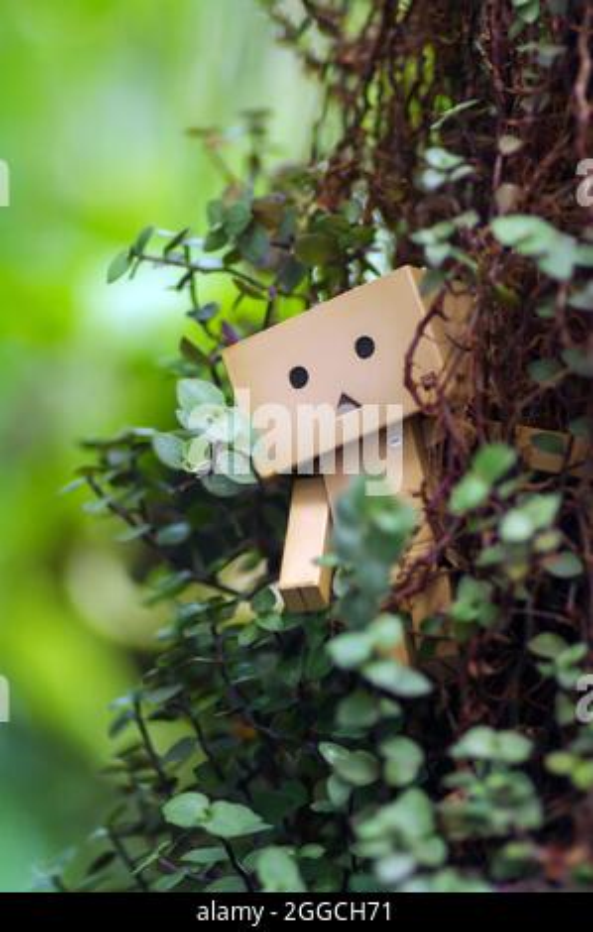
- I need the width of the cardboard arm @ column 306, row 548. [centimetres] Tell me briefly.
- roughly 0.9 centimeters
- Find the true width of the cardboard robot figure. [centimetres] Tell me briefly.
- The cardboard robot figure: about 3.8 centimeters.
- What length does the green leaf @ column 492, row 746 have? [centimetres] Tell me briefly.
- It comes to about 1.3 centimeters.
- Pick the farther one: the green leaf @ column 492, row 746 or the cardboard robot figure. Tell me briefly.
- The cardboard robot figure is further away.
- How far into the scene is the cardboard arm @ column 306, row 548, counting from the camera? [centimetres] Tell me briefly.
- It's 34.6 centimeters away.
